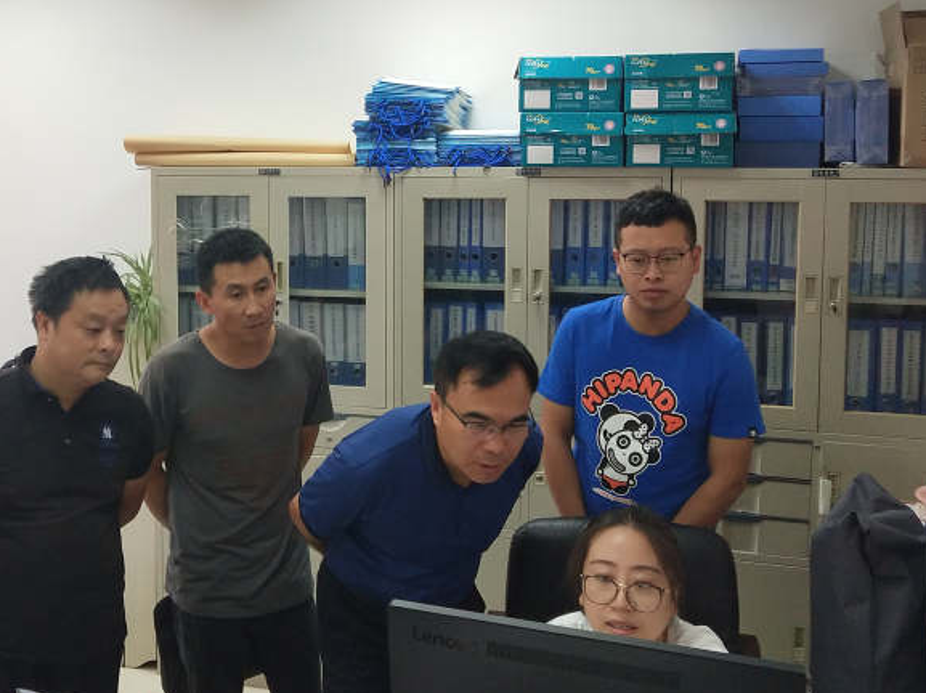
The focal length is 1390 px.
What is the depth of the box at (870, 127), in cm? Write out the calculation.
Edge pixels: (873, 79), (872, 166)
Actual size ≈ 25.5 cm
Apparent size = √((873 - 872)² + (166 - 79)²) = 87 px
Depth = focal length · actual size / apparent size = 1390 · 25.5 / 87 = 407.4 cm
